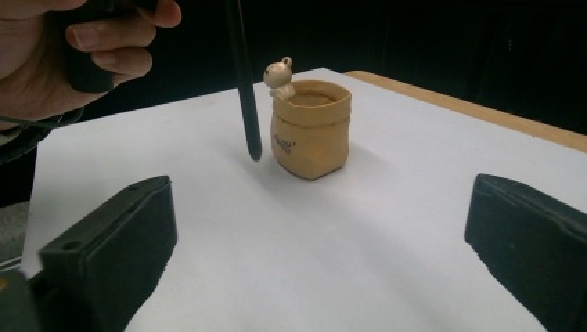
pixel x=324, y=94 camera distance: 313 mm
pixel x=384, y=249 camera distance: 223 mm
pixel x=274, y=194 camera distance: 281 mm
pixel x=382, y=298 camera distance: 189 mm
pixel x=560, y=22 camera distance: 1224 mm
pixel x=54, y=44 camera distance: 186 mm
